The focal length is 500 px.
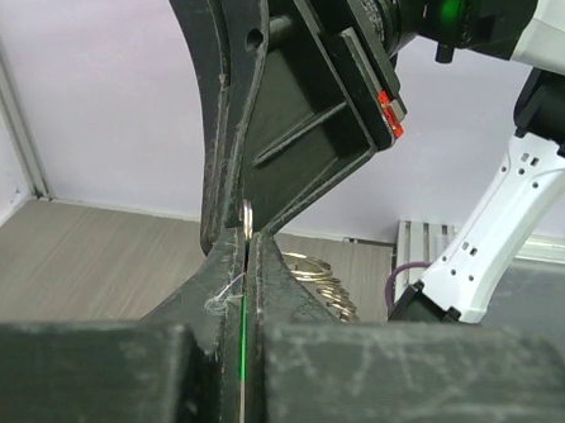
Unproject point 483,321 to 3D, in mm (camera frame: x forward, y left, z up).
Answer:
(700, -272, -149)

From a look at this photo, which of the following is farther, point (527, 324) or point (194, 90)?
point (194, 90)

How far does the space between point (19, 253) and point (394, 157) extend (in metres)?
0.649

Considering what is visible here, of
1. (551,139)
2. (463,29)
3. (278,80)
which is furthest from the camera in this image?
(551,139)

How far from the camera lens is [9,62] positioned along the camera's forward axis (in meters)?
0.834

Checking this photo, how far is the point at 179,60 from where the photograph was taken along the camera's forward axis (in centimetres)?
76.8

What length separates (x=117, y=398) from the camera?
0.032 metres

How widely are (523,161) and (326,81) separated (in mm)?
363

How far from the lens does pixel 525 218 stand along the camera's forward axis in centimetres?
49.0

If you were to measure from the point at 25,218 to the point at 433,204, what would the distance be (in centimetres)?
73.4

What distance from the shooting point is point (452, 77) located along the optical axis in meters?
0.704

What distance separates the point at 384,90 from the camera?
0.653ft

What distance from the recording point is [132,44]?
767 millimetres

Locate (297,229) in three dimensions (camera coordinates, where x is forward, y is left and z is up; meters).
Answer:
(0.875, -0.024, -0.032)

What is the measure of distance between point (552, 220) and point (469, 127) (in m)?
0.210

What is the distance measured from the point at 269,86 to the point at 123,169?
800mm

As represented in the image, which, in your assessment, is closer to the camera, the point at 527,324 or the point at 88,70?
the point at 527,324

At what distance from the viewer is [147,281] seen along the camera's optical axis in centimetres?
76.8

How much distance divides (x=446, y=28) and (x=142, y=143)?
0.694 meters

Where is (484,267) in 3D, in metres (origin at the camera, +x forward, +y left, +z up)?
(0.504, -0.198, -0.055)

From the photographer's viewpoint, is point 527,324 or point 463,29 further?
point 527,324

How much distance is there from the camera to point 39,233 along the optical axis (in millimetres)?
866

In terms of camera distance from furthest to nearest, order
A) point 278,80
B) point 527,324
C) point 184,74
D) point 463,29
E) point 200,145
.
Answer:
1. point 200,145
2. point 184,74
3. point 527,324
4. point 463,29
5. point 278,80
